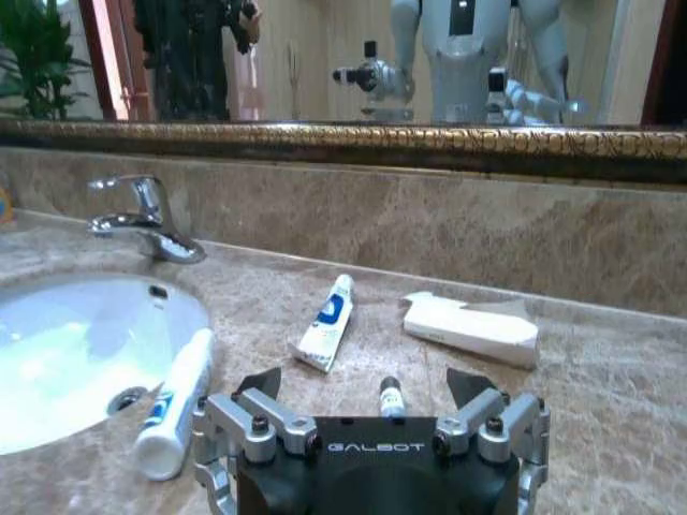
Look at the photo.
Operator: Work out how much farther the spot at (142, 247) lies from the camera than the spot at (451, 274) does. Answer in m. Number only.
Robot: 0.123
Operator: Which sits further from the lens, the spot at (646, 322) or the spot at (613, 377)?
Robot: spot at (646, 322)
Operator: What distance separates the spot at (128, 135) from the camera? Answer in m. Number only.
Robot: 0.643
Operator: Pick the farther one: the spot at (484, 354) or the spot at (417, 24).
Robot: spot at (417, 24)
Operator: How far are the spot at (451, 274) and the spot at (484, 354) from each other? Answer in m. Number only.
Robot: 0.158
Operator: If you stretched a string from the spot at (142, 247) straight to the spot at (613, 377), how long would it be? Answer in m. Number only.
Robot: 0.739
